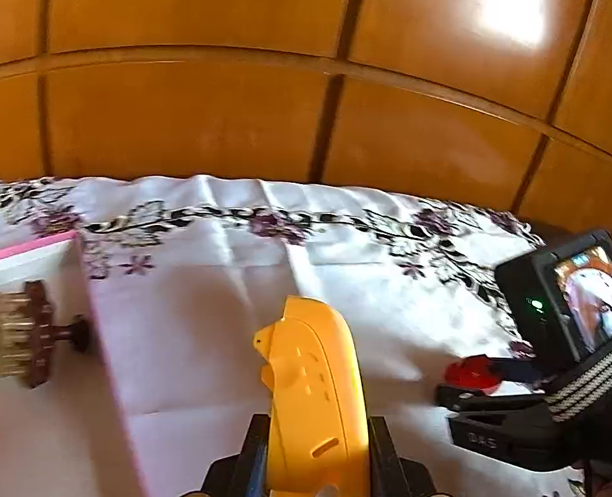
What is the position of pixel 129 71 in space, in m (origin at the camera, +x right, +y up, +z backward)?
(-0.217, 0.231, -0.433)

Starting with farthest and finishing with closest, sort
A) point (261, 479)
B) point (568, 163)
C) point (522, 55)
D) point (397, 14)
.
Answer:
point (568, 163) → point (522, 55) → point (397, 14) → point (261, 479)

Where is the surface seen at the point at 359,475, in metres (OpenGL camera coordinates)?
(0.014, -0.058, -0.091)

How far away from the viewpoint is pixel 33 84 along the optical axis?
15.78 inches

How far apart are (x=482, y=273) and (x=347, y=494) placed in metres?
0.391

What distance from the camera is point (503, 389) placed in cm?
28.0

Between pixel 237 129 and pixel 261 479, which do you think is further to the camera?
pixel 237 129

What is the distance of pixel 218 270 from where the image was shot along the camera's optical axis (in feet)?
1.104

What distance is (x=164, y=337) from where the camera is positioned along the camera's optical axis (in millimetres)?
261

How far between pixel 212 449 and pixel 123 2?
484 millimetres

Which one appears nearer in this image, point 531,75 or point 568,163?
point 531,75

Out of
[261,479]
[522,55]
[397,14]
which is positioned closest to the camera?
[261,479]

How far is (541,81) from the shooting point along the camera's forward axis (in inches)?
21.35

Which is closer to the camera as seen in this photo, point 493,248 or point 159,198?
point 159,198

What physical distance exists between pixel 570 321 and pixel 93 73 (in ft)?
1.755

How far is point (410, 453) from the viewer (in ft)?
0.724

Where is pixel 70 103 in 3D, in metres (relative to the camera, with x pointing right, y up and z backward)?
(-0.301, 0.202, -0.432)

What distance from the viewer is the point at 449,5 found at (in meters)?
0.458

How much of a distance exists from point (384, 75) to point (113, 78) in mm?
352

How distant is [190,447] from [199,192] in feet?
1.020

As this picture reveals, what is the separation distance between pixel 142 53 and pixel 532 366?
520 millimetres

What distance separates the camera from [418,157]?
0.590 meters

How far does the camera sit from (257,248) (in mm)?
375
